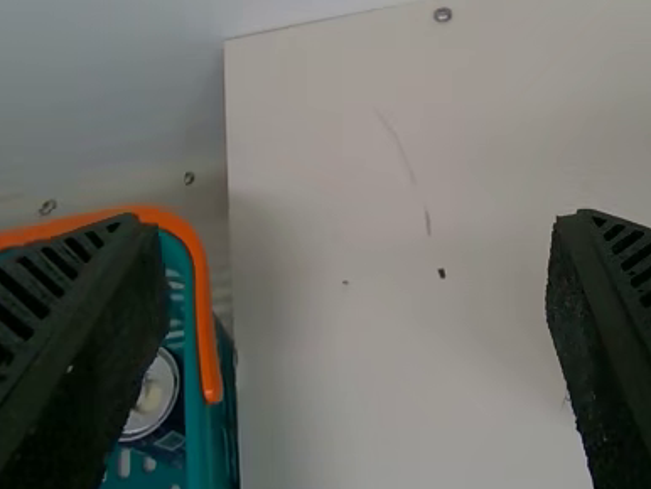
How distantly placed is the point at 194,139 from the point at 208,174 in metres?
0.04

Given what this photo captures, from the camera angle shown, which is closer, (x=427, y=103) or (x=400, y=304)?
(x=400, y=304)

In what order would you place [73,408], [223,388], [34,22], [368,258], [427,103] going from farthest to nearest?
[34,22] > [427,103] > [368,258] > [223,388] > [73,408]

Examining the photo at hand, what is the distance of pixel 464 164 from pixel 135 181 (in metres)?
0.36

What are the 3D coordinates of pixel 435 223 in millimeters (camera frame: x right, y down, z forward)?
(69, -13, 410)

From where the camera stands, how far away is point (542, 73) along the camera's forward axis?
1.439ft

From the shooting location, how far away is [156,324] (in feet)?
0.40

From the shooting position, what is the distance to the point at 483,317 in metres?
0.38

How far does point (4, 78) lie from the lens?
1.725 feet

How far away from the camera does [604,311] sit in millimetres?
91

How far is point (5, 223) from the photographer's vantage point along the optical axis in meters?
0.67

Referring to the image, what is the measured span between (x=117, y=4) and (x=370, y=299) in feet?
0.91

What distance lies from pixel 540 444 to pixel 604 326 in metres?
0.28

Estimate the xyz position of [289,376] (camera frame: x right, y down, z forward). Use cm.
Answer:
(-2.0, 7.5, 39.1)

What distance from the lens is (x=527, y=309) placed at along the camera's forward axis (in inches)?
14.80

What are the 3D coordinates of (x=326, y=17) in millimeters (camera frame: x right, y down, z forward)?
(0, -175, 495)

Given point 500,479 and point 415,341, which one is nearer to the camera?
point 500,479

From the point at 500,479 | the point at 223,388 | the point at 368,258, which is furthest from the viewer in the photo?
the point at 368,258

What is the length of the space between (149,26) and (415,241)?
0.851 feet

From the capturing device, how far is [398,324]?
0.39 m

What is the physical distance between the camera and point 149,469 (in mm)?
529

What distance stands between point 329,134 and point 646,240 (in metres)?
0.36

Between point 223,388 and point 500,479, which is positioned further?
point 223,388
